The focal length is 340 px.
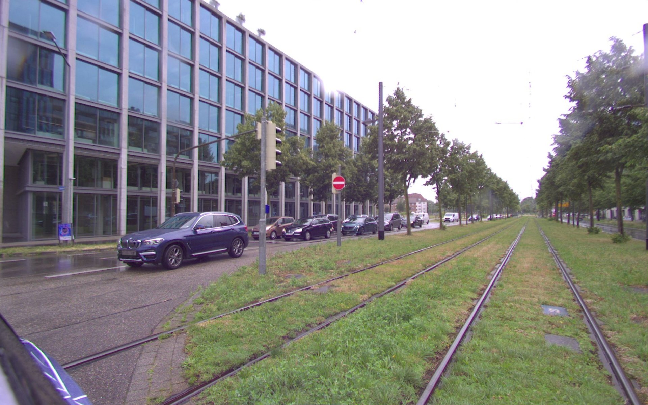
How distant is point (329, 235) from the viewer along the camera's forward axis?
23141 mm

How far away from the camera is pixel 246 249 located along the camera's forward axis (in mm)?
12930

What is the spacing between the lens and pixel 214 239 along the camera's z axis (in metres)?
11.4

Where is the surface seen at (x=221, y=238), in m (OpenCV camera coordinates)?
(-3.37, 1.24, 11.67)

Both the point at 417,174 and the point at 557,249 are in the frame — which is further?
the point at 417,174

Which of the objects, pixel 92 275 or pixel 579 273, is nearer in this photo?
pixel 579 273

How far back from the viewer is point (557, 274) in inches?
340

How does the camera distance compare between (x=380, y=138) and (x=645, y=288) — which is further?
(x=380, y=138)

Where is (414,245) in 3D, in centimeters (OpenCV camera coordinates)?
(497, 223, 1743)

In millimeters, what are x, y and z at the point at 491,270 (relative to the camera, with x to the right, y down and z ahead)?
(4739, 1847, 9266)

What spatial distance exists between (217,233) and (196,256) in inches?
47.8

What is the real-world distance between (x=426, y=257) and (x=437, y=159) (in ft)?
65.8

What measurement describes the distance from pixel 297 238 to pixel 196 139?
70.2ft

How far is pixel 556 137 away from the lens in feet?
92.1

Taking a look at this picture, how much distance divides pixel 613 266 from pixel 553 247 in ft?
24.6

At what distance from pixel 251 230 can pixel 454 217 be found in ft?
218

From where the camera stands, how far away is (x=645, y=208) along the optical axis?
52.3 m

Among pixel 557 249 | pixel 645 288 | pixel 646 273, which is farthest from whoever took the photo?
pixel 557 249

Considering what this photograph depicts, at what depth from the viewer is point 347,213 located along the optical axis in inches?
2735

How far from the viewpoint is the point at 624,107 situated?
16.3 m

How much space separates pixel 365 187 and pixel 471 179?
43.6ft

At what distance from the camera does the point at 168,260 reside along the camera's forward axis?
384 inches

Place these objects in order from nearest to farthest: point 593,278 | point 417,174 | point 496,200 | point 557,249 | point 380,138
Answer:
point 593,278 < point 557,249 < point 380,138 < point 417,174 < point 496,200
